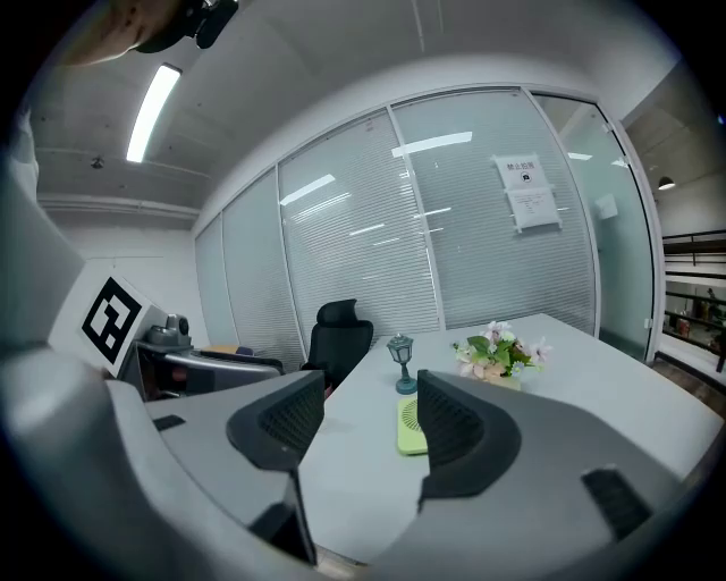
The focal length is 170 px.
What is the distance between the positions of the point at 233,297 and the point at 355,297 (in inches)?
62.47

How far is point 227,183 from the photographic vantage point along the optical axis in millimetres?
1668

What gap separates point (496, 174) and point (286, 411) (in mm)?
1311

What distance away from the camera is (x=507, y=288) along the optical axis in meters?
0.82

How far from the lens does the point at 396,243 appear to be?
1028 mm

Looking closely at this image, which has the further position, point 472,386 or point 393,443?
point 393,443

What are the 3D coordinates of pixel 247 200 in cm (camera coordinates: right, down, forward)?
(-127.1, -94.8, 152.3)

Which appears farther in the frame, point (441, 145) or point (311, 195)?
point (311, 195)

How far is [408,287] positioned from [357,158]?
0.99 meters

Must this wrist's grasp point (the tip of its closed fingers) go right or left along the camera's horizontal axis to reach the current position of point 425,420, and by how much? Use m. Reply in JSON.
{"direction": "right", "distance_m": 0.046}

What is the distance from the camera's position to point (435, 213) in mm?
936

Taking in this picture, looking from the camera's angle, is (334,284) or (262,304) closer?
(334,284)

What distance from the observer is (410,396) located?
0.45 m

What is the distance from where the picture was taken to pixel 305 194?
1.24 meters

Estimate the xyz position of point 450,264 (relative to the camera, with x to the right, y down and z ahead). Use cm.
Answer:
(49.3, -13.4, 93.0)

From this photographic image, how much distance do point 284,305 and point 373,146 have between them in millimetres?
1443

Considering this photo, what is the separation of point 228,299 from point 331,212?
1679mm

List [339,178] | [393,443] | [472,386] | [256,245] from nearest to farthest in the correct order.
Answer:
[472,386]
[393,443]
[339,178]
[256,245]

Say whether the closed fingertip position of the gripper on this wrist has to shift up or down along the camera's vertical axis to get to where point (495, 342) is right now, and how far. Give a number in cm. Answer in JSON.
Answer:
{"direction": "down", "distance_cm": 7.4}

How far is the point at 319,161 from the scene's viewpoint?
117.9 cm

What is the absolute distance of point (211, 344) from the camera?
211.9 centimetres

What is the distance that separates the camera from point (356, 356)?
0.88 meters

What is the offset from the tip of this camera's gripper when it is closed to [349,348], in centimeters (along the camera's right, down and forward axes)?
(-8.2, 29.1, 83.0)

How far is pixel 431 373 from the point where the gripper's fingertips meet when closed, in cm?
4.9

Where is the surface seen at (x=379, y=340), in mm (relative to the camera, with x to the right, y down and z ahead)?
(83, 319, 1005)

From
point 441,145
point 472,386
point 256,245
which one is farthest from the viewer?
point 256,245

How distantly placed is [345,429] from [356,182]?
4.317 feet
